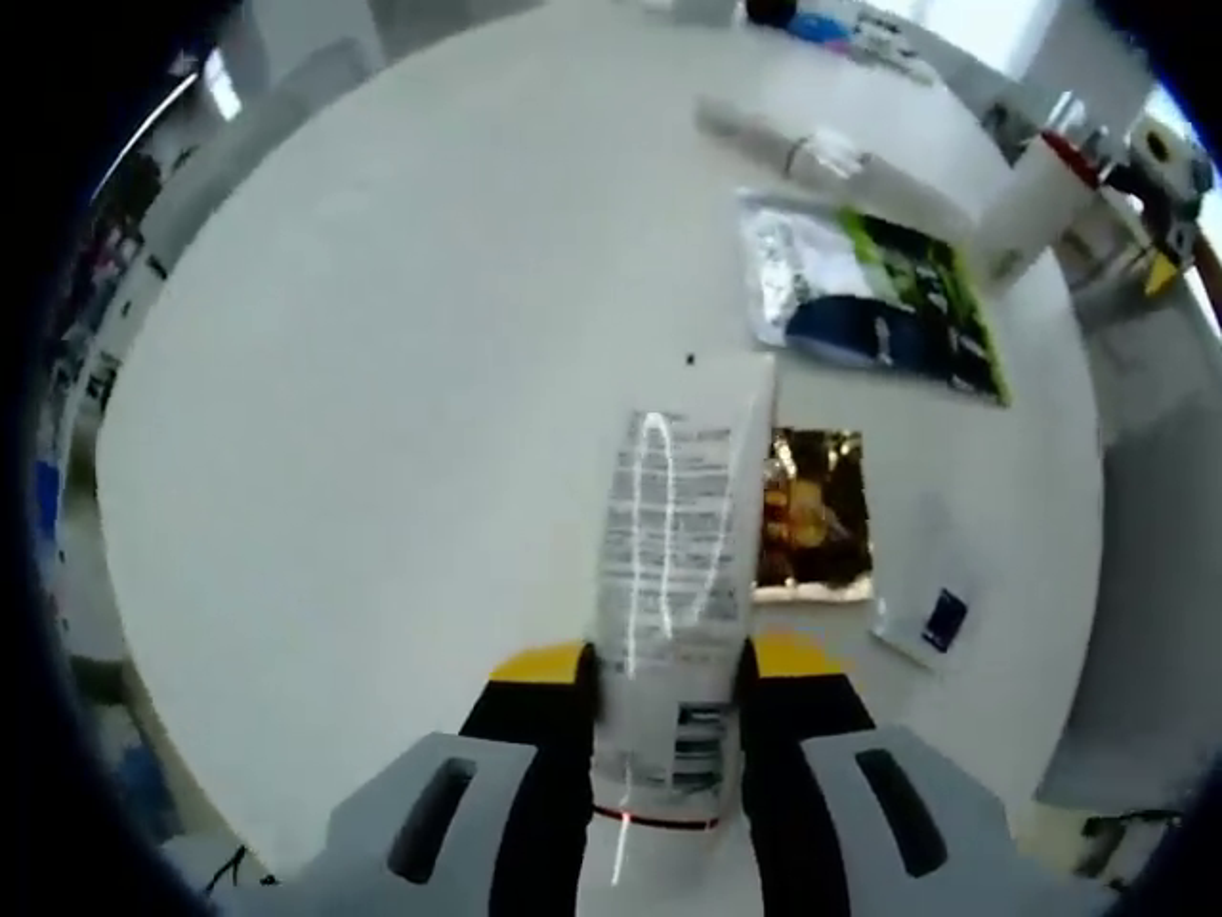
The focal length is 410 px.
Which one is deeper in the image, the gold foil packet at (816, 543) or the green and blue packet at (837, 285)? The green and blue packet
